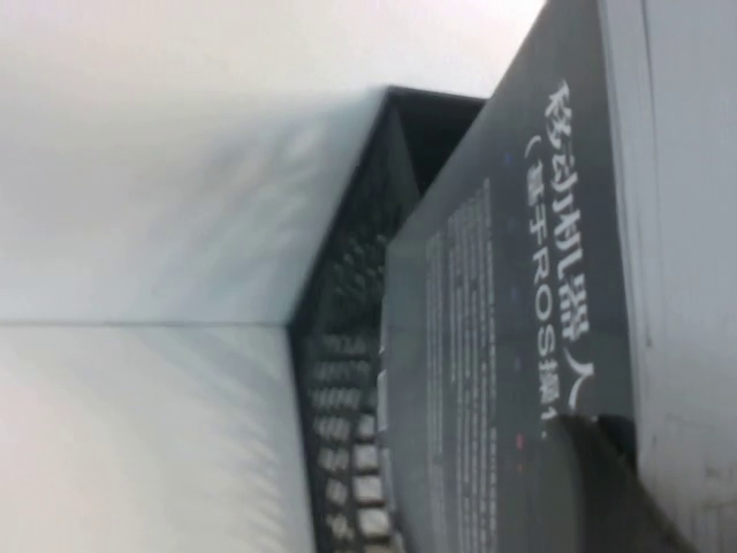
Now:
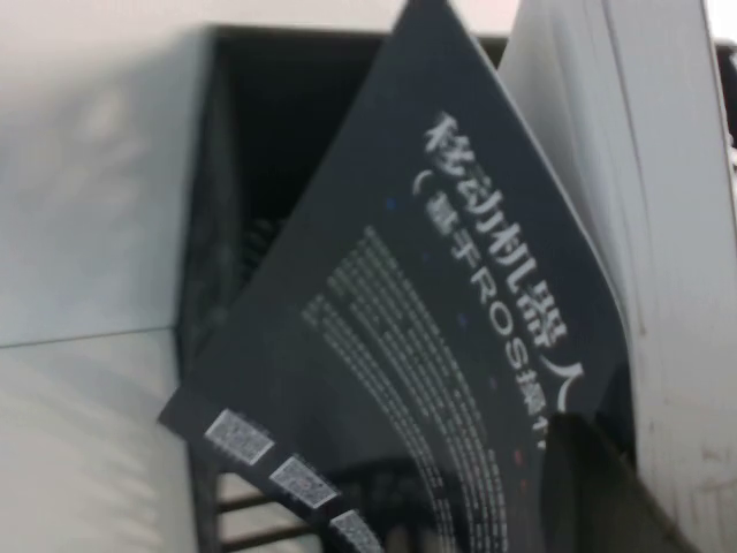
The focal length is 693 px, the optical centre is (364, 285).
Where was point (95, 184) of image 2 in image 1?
[274, 197]
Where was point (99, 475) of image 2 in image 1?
[232, 436]
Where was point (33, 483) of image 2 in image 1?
[182, 436]
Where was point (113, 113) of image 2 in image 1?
[306, 143]
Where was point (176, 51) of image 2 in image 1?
[364, 101]
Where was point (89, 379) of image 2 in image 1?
[225, 359]
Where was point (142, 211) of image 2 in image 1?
[299, 222]
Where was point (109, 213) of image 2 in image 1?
[276, 221]
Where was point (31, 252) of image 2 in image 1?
[211, 247]
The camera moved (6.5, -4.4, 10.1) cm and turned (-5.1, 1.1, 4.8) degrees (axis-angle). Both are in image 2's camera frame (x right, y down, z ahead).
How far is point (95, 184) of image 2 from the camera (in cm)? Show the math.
Match in image 1: (274, 197)
Lens distortion: small
Corrected for the turn = (274, 197) rotated by (5.1, -1.1, -4.8) degrees = (249, 142)
Parallax in x = 249 - 95 = 154 px
Pixels from centre = 249 - 364 = -115 px
Depth = (focal length * move right - pixels from centre * move ahead) / parallax = (693 * 6.5 - (-115) * 10.1) / 154 = (4504.5 - (-1161.5)) / 154 = 5666 / 154 = 36.8 cm
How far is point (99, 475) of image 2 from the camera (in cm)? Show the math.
Match in image 1: (232, 436)
Lens distortion: small
Corrected for the turn = (232, 436) rotated by (5.1, -1.1, -4.8) degrees = (231, 384)
Parallax in x = 231 - 99 = 132 px
Pixels from centre = 231 - 364 = -133 px
Depth = (focal length * move right - pixels from centre * move ahead) / parallax = (693 * 6.5 - (-133) * 10.1) / 132 = (4504.5 - (-1343.3)) / 132 = 5847.8 / 132 = 44.3 cm
